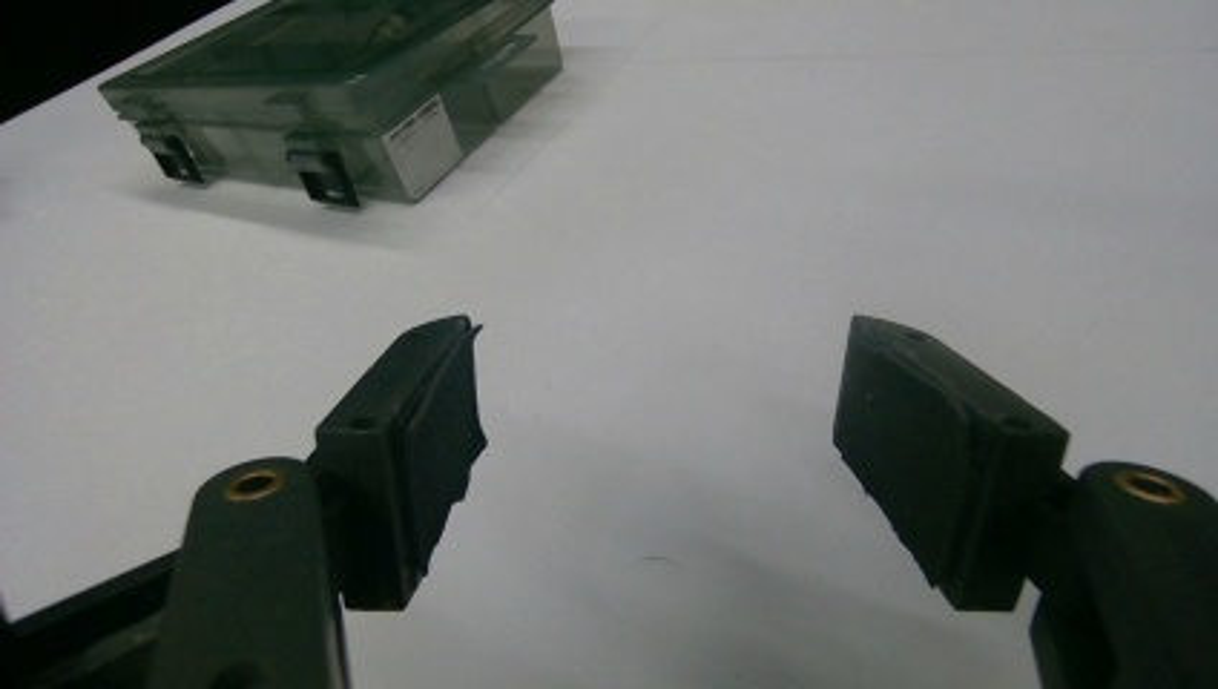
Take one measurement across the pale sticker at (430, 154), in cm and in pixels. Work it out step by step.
Actual span ≈ 2.5 cm
Edges: (405, 122), (444, 172)
Span in the image = √((444 − 405)² + (172 − 122)²) = 63 px
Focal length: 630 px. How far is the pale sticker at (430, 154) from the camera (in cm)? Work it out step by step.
Distance from the camera = focal length × actual span ÷ span in the image = 630 × 2.5 ÷ 63 = 25.0 cm
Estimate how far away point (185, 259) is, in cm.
26.5
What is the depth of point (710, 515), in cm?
13.6
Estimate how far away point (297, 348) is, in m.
0.206
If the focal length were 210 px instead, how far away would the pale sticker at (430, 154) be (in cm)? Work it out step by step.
Distance from the camera = focal length × actual span ÷ span in the image = 210 × 2.5 ÷ 63 = 8.3 cm
